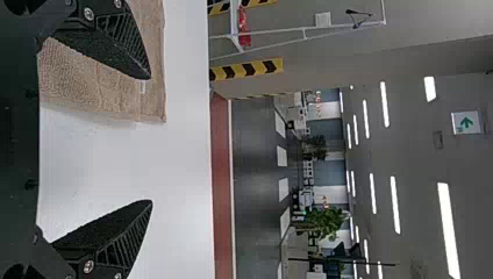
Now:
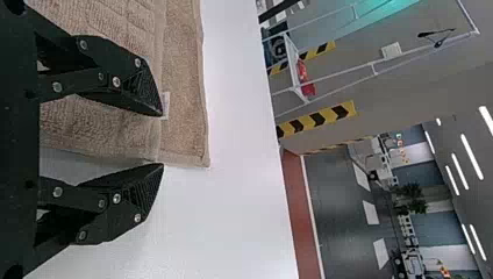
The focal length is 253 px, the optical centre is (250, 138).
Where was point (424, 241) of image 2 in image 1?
[318, 181]
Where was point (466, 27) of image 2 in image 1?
[379, 15]
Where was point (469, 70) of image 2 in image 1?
[373, 52]
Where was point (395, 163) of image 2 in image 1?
[311, 116]
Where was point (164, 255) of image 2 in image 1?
[139, 173]
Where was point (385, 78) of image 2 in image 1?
[312, 44]
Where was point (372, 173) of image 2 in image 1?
[290, 123]
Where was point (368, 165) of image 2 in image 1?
[287, 115]
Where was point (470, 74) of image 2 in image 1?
[373, 56]
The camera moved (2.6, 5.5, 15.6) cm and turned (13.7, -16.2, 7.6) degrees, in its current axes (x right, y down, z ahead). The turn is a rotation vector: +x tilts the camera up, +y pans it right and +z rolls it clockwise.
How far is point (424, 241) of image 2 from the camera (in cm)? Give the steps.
Same point in image 1: (318, 181)
Lens distortion: small
Without the rotation = (318, 181) rotated by (-13.7, 16.2, -7.6) degrees = (424, 241)
Parallax in x = 424 - 424 = 0 px, too small to triangulate
Depth ~ 1107.3 cm
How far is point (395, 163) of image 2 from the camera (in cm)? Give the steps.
Same point in image 1: (311, 116)
Lens distortion: small
Without the rotation = (311, 116) rotated by (-13.7, 16.2, -7.6) degrees = (395, 164)
Parallax in y = 164 - 163 = 1 px, too small to triangulate
Depth ~ 1106.4 cm
